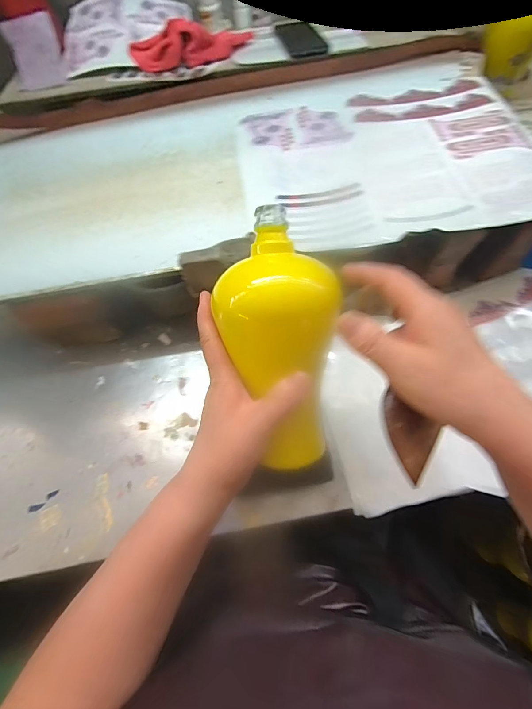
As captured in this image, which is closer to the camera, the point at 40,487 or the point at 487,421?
the point at 487,421

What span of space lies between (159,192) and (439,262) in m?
0.406

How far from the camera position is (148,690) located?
0.798 ft

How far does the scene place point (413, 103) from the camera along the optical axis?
52.4 cm

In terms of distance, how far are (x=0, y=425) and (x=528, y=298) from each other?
0.769 metres

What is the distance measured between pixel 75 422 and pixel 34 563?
0.538 ft

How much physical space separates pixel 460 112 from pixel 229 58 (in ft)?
1.324

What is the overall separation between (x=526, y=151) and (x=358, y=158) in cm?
21.8

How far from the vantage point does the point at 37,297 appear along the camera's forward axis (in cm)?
42.2

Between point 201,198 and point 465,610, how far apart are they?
56.5cm

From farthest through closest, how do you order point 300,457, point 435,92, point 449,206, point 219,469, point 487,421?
point 435,92 → point 449,206 → point 300,457 → point 219,469 → point 487,421

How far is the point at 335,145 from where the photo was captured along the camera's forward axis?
1.620 feet

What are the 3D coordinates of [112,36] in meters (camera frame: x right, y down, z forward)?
(-0.277, -0.572, 0.613)

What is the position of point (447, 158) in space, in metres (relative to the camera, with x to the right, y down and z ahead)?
(0.244, -0.264, 0.458)

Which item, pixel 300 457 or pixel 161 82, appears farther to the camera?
pixel 161 82

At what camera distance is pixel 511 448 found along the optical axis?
0.625 feet

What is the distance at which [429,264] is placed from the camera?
486mm

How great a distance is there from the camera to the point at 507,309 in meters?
0.496

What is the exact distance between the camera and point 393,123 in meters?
0.504

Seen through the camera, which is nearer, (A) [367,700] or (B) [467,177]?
(A) [367,700]

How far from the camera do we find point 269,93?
57.0 cm

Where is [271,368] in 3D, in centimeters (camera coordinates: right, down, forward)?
(0.4, 1.1, 27.6)

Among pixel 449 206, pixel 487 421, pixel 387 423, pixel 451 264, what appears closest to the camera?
pixel 487 421
